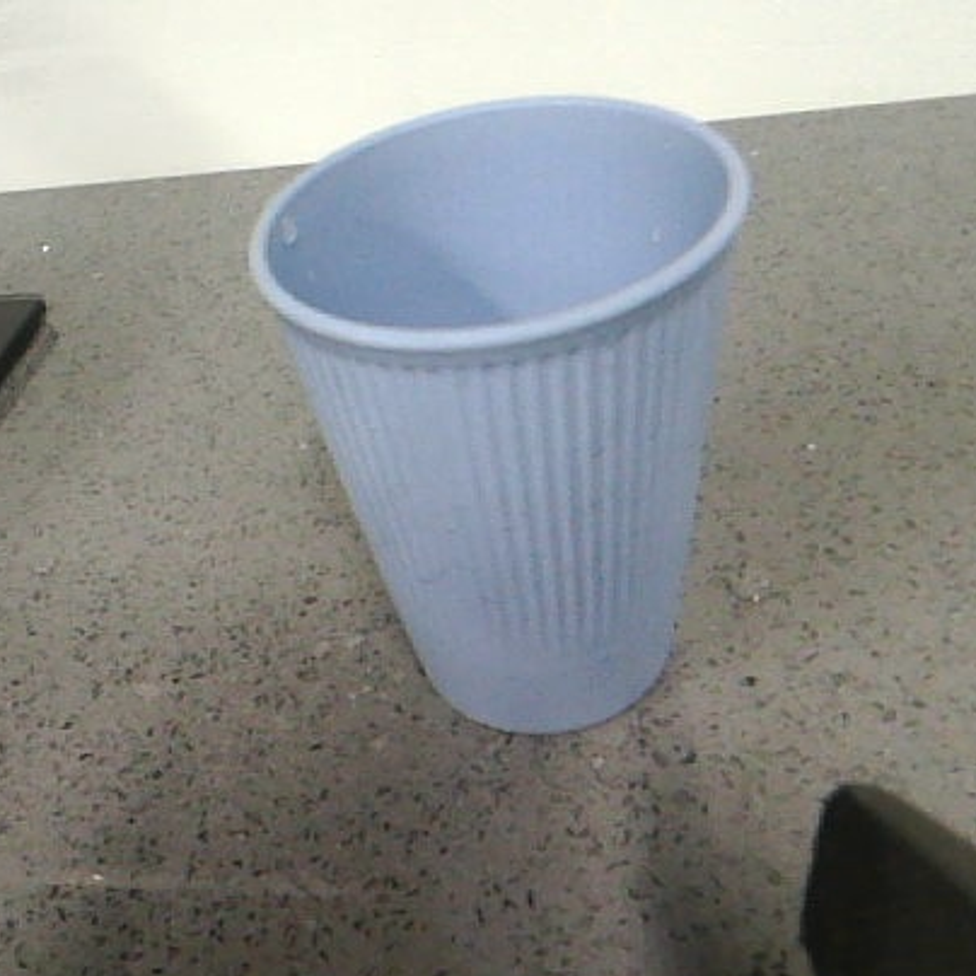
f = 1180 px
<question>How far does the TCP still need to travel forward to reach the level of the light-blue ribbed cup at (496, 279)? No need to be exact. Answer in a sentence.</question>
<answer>Ignoring sideways offset, the light-blue ribbed cup at (496, 279) is ahead of the fingertips along the gripper's axis by 15cm.</answer>
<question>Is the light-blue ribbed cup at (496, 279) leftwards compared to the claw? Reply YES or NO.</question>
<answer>NO</answer>
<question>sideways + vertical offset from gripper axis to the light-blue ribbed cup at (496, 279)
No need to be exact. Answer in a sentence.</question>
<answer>Aligning the claw with the light-blue ribbed cup at (496, 279) in the gripper's frame takes 2cm to the right and 4cm up.</answer>
